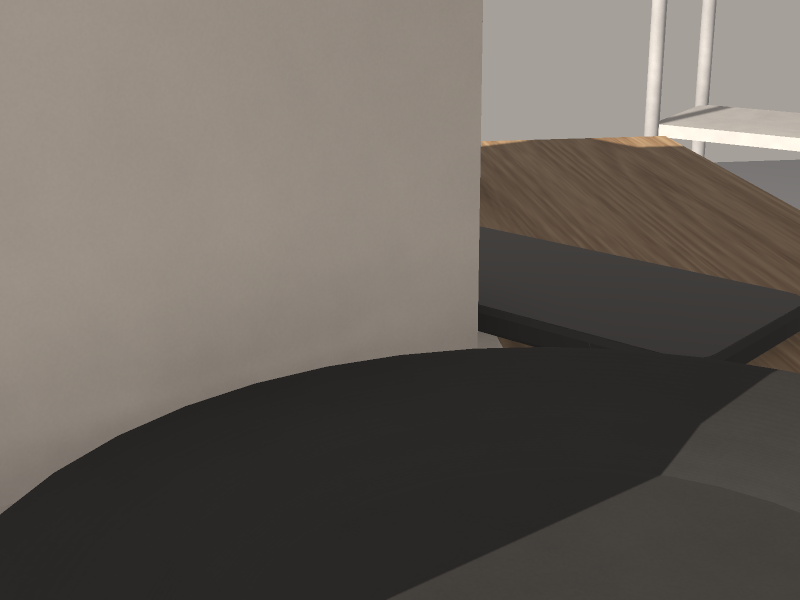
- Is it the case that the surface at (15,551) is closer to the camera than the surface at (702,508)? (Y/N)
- Y.
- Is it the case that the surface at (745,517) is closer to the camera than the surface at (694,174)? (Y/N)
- Y.
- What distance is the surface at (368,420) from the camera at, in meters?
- 0.265 m.
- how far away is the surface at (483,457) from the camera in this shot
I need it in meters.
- 0.258 m.
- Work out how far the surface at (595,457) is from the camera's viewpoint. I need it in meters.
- 0.259 m.
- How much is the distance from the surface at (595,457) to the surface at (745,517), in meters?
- 0.036 m.
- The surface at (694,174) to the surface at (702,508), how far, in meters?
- 0.343 m.
